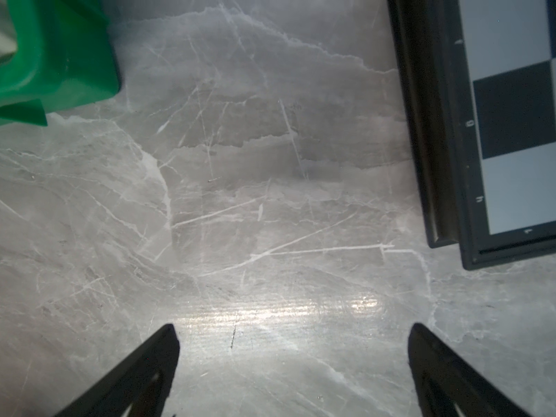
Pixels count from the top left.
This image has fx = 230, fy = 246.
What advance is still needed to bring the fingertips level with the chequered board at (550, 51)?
0.064m
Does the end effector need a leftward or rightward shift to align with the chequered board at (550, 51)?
right
